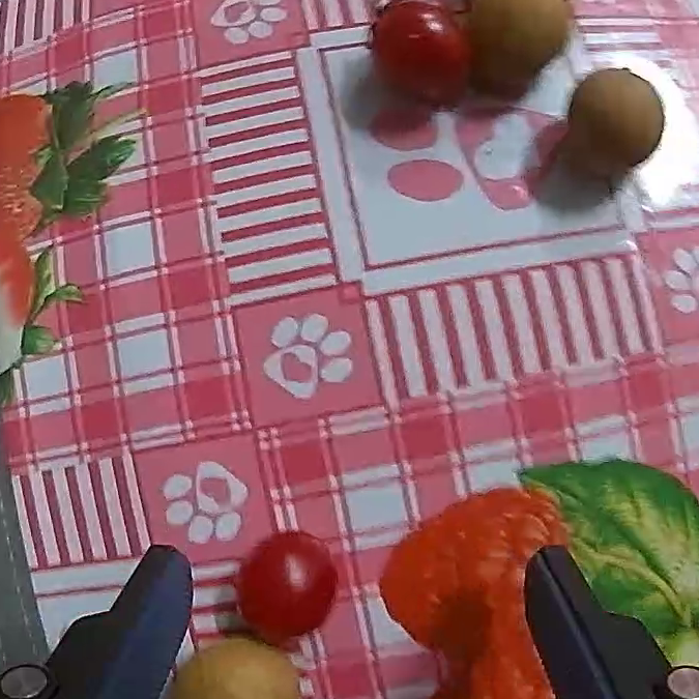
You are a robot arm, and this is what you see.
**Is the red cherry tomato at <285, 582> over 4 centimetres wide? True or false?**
false

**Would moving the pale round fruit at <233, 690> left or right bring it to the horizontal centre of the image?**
right

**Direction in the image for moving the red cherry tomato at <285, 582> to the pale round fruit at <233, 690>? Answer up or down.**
down

